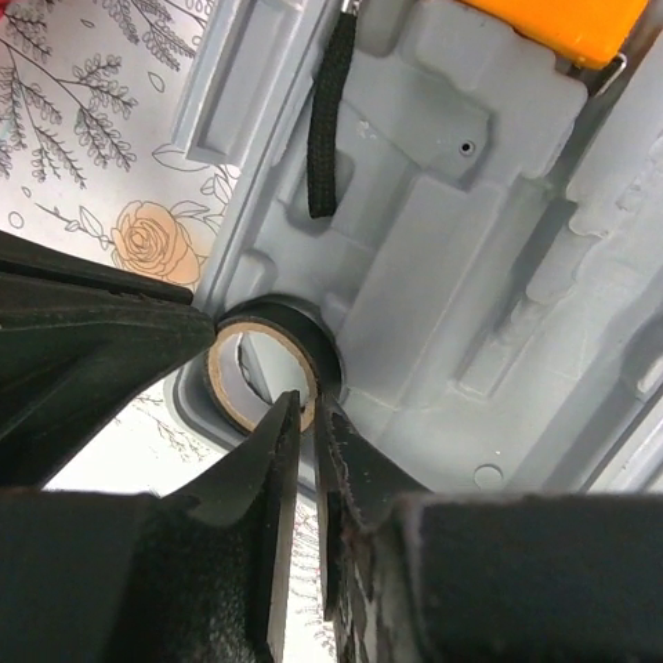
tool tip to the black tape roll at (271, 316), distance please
about 2.6 cm
